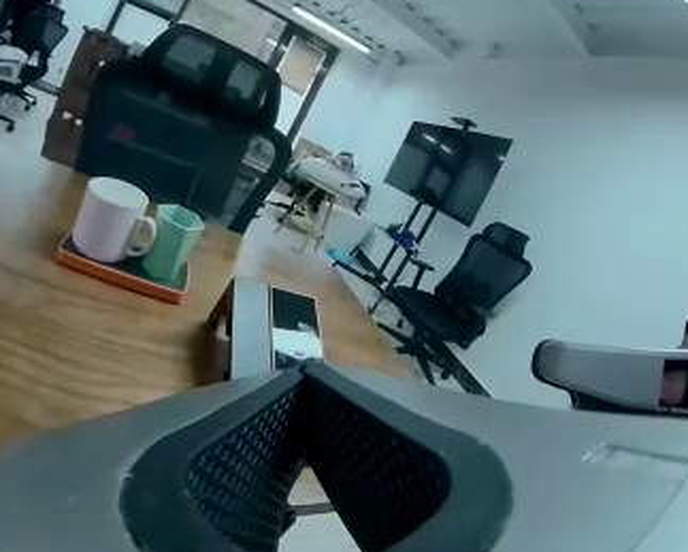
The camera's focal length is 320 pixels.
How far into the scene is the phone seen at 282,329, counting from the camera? Approx. 14.2 inches.
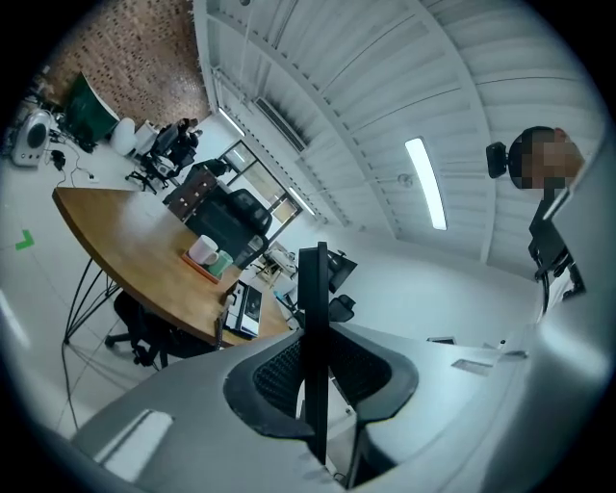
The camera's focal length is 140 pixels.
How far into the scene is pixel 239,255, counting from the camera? Approx. 33.9 inches.
